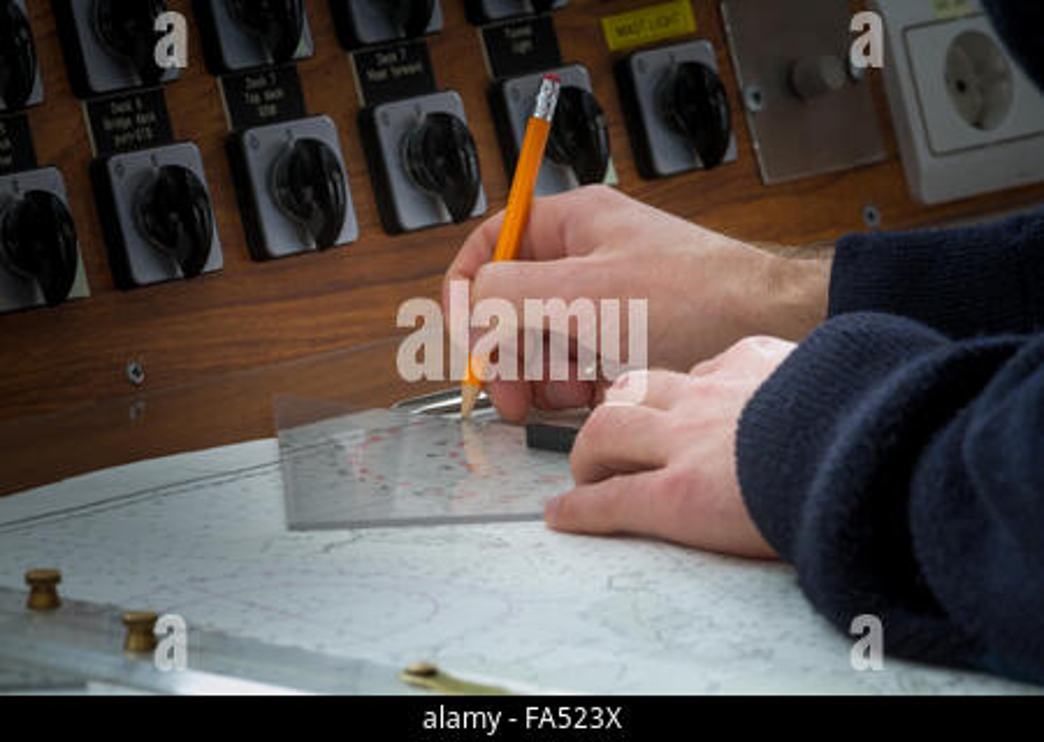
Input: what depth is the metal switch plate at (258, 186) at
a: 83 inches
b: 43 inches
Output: b
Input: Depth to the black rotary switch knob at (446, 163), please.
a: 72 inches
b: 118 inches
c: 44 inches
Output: c
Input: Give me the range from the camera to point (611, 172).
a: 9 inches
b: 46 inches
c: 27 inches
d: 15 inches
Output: b
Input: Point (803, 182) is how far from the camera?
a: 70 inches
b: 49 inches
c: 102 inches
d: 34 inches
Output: b
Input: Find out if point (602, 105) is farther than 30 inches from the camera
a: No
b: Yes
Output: b
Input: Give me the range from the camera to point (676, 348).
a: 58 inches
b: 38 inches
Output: b
